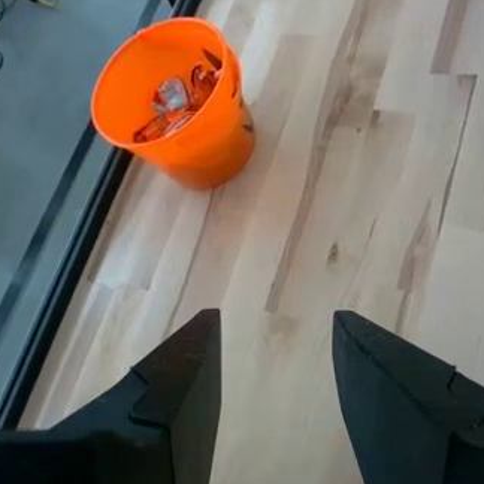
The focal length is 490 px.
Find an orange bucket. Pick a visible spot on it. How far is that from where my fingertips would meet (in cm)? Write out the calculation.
Where the fingertips would meet: at (279, 331), depth ≈ 11.0 cm
Orange bucket: at (202, 153), depth ≈ 45.8 cm
Forward = object depth - fingertip depth = 45.8 - 11.0 = 34.8 cm
Right of the fingertips ≈ -4.0 cm
Down from the fingertips ≈ -10.7 cm
Straight-line distance = sqrt(forward^2 + right^2 + down^2) = sqrt(34.8^2 + (-4.0)^2 + (-10.7)^2) = 36.6 cm
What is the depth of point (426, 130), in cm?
44.8
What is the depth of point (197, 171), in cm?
48.4
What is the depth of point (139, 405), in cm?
6.4
